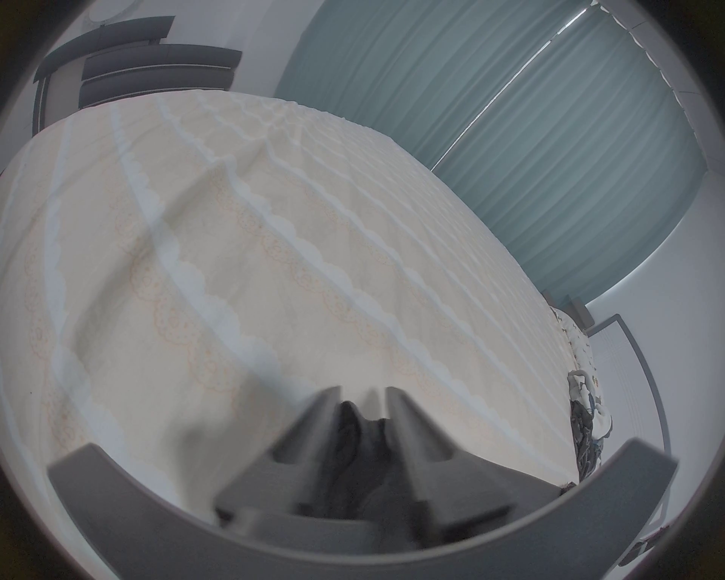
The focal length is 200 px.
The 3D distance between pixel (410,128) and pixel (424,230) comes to 135 centimetres.
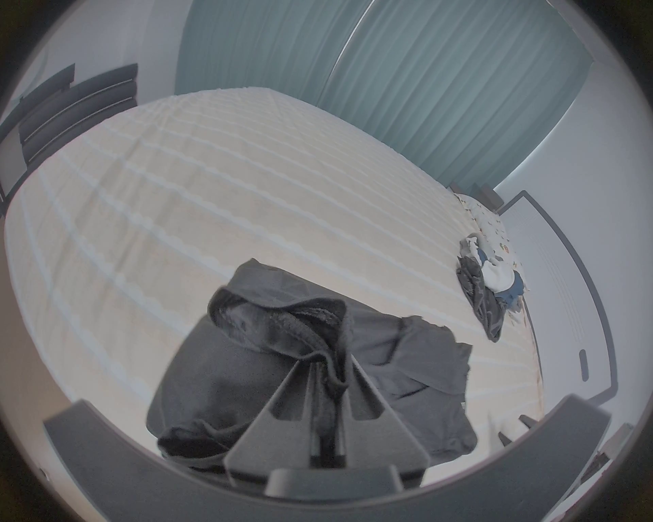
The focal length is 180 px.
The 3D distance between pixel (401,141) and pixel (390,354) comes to 156 centimetres.
